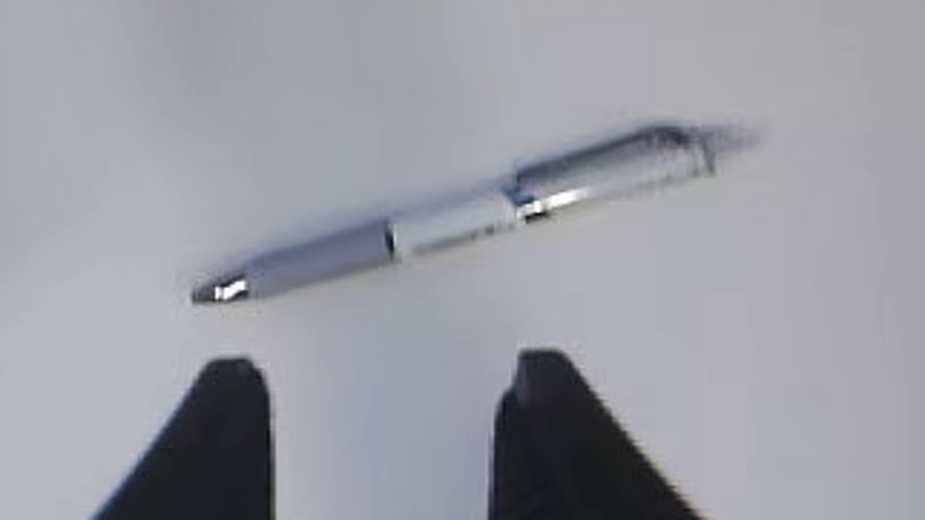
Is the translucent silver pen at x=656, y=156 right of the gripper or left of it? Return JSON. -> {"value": "right"}
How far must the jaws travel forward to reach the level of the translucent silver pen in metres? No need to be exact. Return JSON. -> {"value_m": 0.22}
